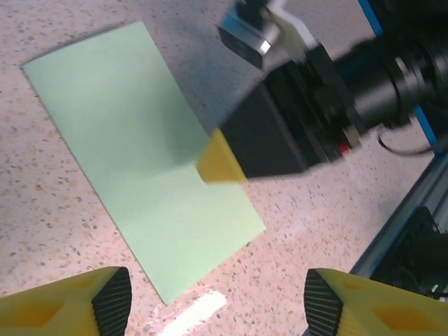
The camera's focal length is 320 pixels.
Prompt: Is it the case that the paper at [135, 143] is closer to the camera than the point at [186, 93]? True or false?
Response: True.

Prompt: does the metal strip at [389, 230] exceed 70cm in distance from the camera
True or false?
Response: False.

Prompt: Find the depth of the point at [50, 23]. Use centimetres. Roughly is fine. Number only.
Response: 23

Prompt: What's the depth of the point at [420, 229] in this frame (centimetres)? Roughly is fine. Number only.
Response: 46

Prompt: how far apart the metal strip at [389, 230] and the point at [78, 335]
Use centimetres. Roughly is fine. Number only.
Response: 44

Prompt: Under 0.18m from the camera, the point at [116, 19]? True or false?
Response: False.

